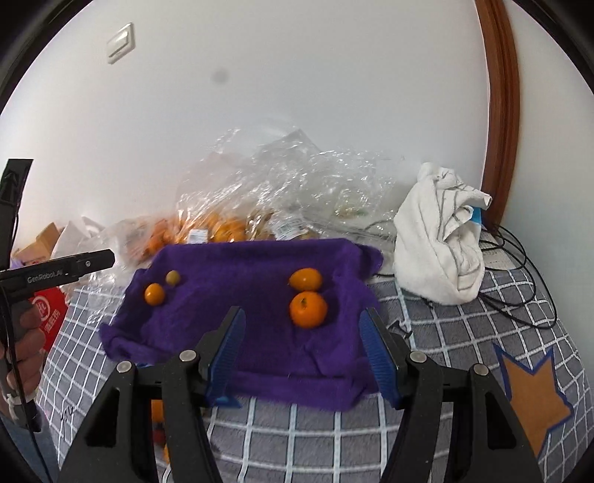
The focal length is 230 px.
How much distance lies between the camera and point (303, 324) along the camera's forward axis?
24.4cm

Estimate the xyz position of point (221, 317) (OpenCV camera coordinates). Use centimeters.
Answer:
(-10.7, 8.5, 28.3)

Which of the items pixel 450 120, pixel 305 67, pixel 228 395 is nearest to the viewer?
pixel 228 395

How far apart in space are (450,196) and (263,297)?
0.941ft

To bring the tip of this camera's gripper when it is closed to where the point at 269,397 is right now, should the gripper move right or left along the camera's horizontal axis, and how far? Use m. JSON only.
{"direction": "left", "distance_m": 0.032}

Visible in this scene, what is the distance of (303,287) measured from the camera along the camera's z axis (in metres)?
0.285

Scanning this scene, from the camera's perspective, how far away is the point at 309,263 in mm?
333

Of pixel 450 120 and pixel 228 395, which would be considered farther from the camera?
pixel 450 120

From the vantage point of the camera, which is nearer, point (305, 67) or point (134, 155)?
point (305, 67)

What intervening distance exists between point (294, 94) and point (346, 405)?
1.506 feet

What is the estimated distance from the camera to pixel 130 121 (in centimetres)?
35.0

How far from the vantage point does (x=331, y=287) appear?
0.976 feet

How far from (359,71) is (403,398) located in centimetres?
45.2

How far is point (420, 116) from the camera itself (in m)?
0.342

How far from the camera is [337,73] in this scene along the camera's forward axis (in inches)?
12.26

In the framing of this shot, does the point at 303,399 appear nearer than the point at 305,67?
Yes

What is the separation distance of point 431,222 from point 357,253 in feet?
0.356

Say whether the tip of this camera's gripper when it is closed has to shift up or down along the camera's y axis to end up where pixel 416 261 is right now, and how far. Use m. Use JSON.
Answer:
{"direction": "up", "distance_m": 0.026}

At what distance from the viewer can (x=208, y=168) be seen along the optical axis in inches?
15.47

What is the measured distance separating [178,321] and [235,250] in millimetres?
143

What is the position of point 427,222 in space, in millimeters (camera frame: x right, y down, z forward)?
(159, -38, 256)

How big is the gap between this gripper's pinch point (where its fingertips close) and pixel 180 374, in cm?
8.0

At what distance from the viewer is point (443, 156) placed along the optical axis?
1.261 ft

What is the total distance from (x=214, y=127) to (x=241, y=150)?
0.077m

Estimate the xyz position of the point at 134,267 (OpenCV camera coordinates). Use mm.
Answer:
(-327, 28, 361)

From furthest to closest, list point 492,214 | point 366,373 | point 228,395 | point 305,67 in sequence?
point 492,214 > point 305,67 > point 228,395 > point 366,373

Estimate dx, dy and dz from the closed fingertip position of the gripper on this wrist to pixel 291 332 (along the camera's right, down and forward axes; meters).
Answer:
(-0.012, 0.055, 0.125)
